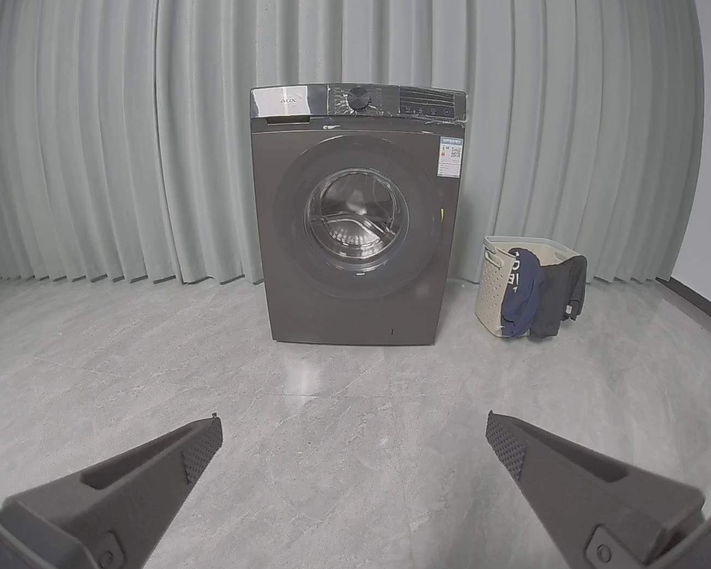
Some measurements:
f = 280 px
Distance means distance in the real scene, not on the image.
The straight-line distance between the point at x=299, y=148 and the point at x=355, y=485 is 0.86 m.
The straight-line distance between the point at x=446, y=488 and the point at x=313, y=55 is 1.56 m.
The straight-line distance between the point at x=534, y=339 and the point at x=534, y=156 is 0.87 m.
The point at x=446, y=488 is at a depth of 0.55 m.
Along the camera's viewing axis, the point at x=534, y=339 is 1.05 m out.
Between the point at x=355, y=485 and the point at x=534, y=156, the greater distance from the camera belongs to the point at x=534, y=156.
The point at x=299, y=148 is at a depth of 0.71 m.
